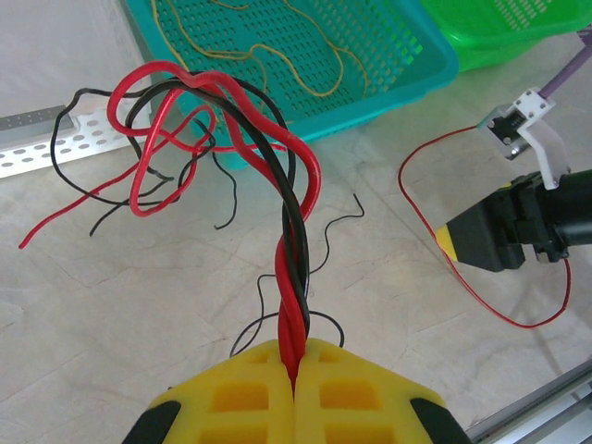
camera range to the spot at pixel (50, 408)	26.5 centimetres.
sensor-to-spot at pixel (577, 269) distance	42.0 centimetres.
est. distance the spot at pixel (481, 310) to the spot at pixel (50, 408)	39.3 centimetres.
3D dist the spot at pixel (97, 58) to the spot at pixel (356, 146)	28.8 centimetres.
